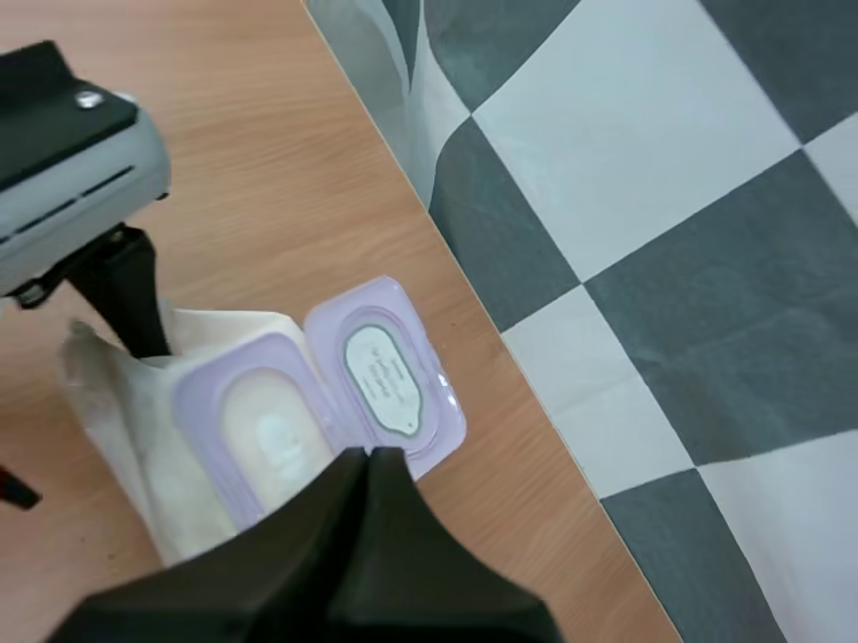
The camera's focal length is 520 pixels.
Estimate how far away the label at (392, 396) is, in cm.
29.7
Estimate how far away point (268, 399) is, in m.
0.26
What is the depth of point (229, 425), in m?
0.24
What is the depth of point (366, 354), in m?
0.30
